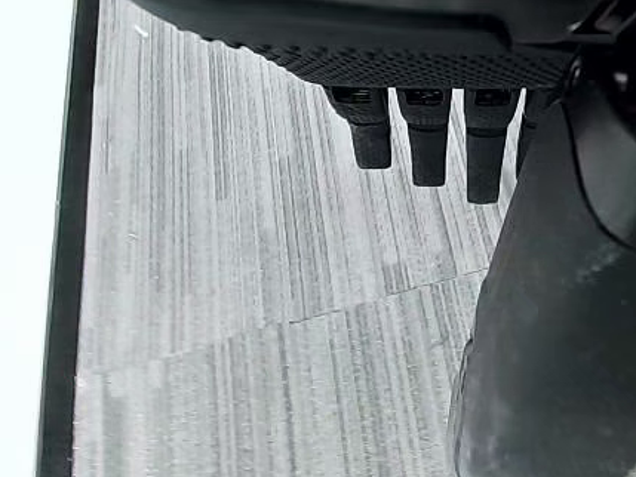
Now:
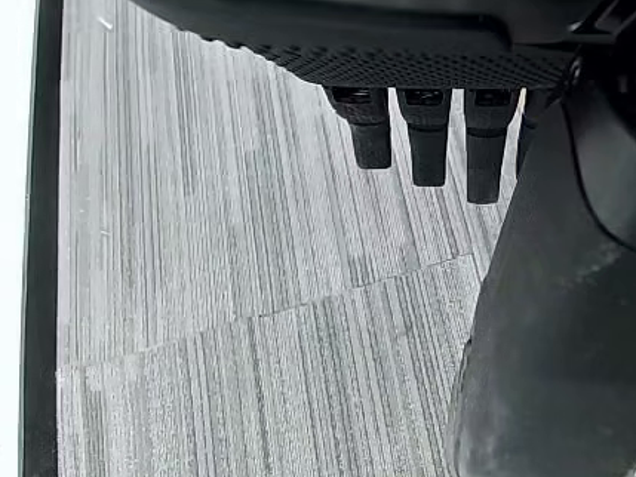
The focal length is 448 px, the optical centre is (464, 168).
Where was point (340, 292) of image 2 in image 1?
[374, 299]
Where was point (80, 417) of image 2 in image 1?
[100, 424]
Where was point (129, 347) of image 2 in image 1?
[154, 352]
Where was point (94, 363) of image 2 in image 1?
[116, 368]
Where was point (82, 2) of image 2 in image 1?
[117, 11]
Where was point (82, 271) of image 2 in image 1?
[108, 274]
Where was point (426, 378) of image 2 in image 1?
hidden
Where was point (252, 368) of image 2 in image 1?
[281, 376]
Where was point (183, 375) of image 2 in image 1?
[208, 382]
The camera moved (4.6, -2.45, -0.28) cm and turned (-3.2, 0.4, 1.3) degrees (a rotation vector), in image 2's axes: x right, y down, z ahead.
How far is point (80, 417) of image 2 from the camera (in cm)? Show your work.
Same point in image 1: (100, 424)
Lens distortion: small
Corrected for the turn = (100, 424) rotated by (3.2, -0.4, -1.3) degrees = (111, 401)
Disparity in x = 111 − 80 = 31 px
Pixels from centre = 111 − 464 = -353 px
Depth = (focal length × move right − pixels from centre × move ahead) / disparity = (448 × 4.6 − (-353) × (-0.28)) / 31 = (2060.8 − 98.84) / 31 = 1961.96 / 31 = 63.3 cm
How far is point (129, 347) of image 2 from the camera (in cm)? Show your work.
Same point in image 1: (154, 352)
Lens distortion: small
Corrected for the turn = (154, 352) rotated by (3.2, -0.4, -1.3) degrees = (160, 331)
Disparity in x = 160 − 129 = 31 px
Pixels from centre = 160 − 464 = -304 px
Depth = (focal length × move right − pixels from centre × move ahead) / disparity = (448 × 4.6 − (-304) × (-0.28)) / 31 = (2060.8 − 85.12) / 31 = 1975.68 / 31 = 63.7 cm
